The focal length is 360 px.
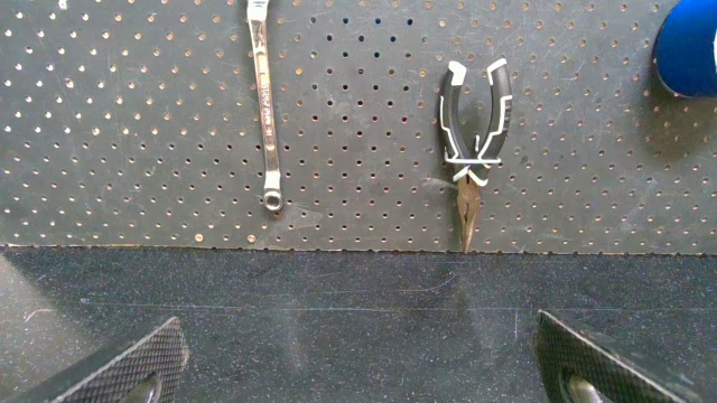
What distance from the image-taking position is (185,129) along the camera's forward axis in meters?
0.321

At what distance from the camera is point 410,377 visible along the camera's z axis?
250 millimetres

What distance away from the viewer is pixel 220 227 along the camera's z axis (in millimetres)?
359

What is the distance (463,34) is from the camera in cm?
29.0

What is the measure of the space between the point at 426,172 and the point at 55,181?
0.349 metres

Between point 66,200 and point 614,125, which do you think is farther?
point 66,200

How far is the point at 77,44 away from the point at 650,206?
534 mm

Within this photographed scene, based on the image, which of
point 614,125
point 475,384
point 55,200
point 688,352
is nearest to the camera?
point 475,384

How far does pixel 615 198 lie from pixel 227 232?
1.239 ft

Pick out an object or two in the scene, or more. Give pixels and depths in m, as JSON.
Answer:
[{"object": "slim silver metal wrench", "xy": [266, 101], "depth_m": 0.306}]

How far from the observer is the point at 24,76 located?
30.4cm

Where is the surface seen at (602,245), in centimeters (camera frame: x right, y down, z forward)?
(25.5, 4.4, 36.5)

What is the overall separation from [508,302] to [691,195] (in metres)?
0.217

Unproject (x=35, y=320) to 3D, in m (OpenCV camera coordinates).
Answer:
(-0.249, 0.093, 0.284)

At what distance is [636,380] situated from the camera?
63 millimetres

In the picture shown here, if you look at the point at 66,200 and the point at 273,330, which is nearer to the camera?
the point at 273,330

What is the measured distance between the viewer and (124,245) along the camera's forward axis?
366 mm

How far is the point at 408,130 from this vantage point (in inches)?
12.64
